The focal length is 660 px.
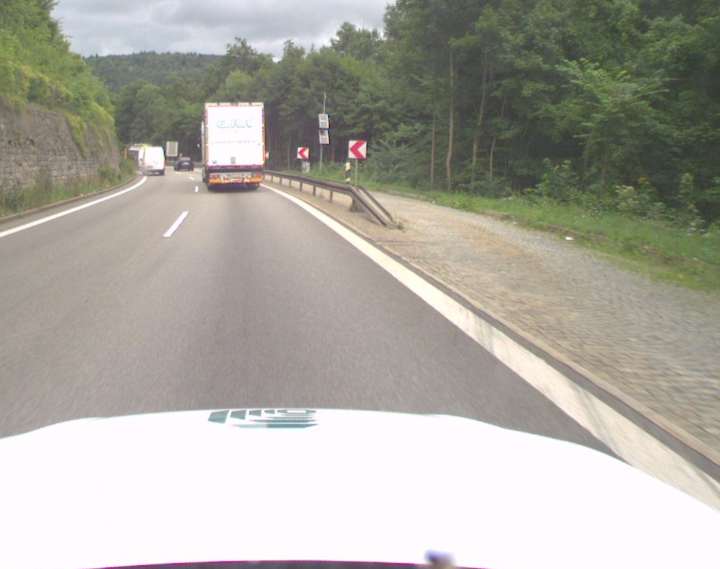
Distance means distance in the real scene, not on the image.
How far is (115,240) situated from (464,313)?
8.00m

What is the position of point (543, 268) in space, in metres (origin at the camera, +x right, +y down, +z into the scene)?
(2.70, -0.30, 10.73)

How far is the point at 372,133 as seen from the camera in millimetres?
70743

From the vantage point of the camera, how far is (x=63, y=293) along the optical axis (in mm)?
7362

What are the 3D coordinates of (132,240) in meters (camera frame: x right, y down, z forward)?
(-4.41, -0.79, 12.38)

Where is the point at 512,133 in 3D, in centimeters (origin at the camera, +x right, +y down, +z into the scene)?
(686, -689, 3111)

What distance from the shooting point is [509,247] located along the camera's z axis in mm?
13209

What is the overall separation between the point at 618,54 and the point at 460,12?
8.65 m

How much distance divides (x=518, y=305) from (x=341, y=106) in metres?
61.0

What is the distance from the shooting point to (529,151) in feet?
117

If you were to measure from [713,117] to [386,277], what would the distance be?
67.8 ft

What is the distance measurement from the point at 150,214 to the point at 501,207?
12303 mm

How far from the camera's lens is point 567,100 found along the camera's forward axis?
99.1ft

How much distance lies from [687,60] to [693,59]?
1.28 ft

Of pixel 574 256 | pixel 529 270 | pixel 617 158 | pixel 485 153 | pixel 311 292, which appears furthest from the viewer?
pixel 485 153

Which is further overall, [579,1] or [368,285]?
[579,1]

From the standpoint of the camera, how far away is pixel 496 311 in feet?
23.1

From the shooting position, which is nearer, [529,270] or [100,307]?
[100,307]

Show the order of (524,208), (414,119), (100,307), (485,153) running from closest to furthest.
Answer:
(100,307), (524,208), (485,153), (414,119)

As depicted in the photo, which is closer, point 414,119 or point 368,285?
point 368,285

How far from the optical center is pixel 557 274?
10207mm

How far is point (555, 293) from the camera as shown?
862 cm

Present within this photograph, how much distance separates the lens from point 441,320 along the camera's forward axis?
677 centimetres
